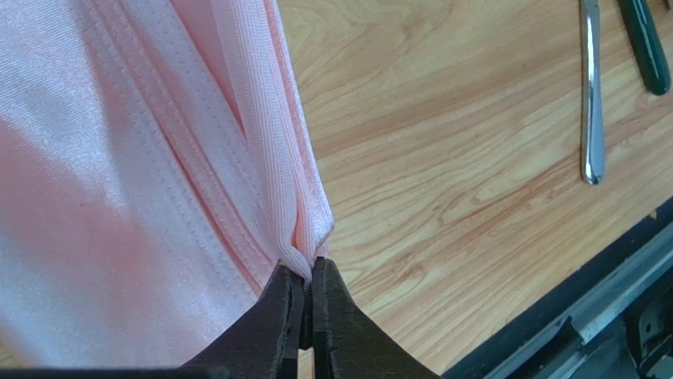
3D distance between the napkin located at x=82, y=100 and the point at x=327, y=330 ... 4.2 inches.
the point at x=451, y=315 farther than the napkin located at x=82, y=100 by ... 4.3 inches.
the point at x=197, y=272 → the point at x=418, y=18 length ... 5.5 inches.
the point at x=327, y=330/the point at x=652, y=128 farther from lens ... The point at x=652, y=128.
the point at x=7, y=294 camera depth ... 5.9 inches.
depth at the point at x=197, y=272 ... 7.0 inches.
